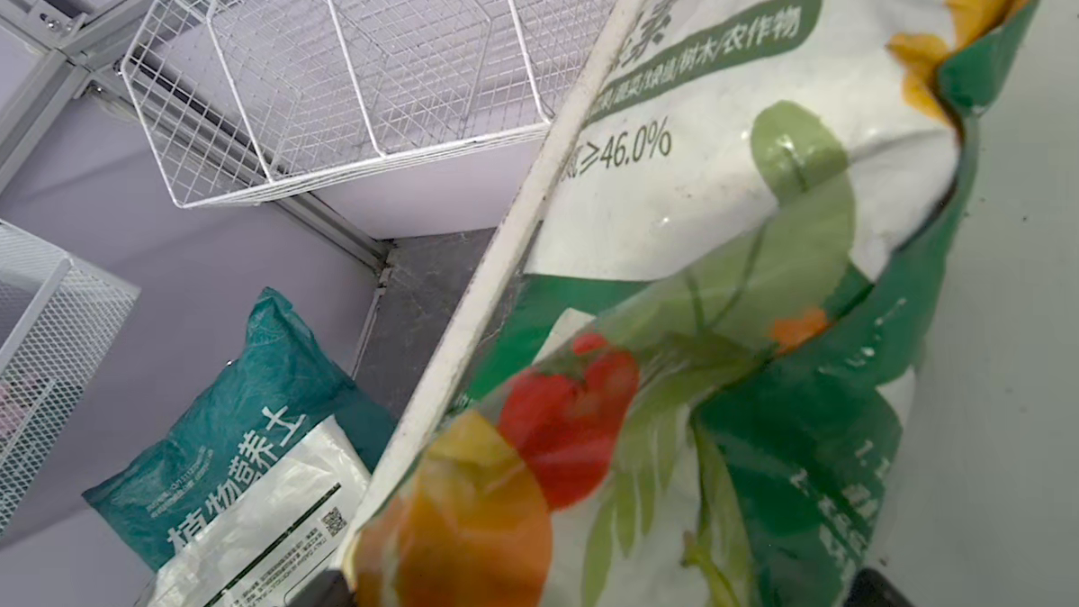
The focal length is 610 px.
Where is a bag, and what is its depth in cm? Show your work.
Pixel: (278, 389)
Endpoints: (146, 562), (333, 363)
Size in pixels = √((333 - 146)² + (562 - 363)²) = 273 px
Real size ≈ 20.4 cm
Distance from the camera = focal length · real size / size in pixels = 610 · 20.4 / 273 = 45.6 cm
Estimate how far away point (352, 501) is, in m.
0.396
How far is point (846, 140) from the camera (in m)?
0.094
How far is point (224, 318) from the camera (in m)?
0.696
